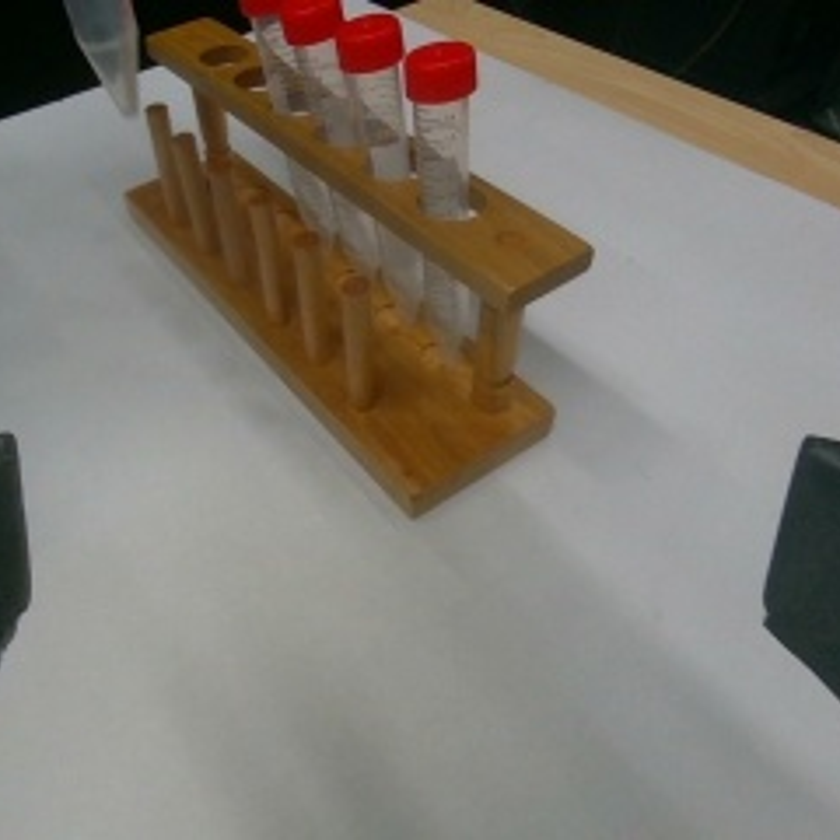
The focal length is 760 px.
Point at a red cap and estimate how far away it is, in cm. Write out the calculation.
Pixel: (439, 61)
Edges: (407, 73), (474, 73)
Apparent size = 474 − 407 = 67 px
Physical size ≈ 1.9 cm
Depth = focal length × physical size / apparent size = 760 × 1.9 / 67 = 21.6 cm
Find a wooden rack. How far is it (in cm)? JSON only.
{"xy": [435, 414], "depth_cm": 28.1}
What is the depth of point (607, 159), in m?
0.41
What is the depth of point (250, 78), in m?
0.33
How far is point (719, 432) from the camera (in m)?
0.29
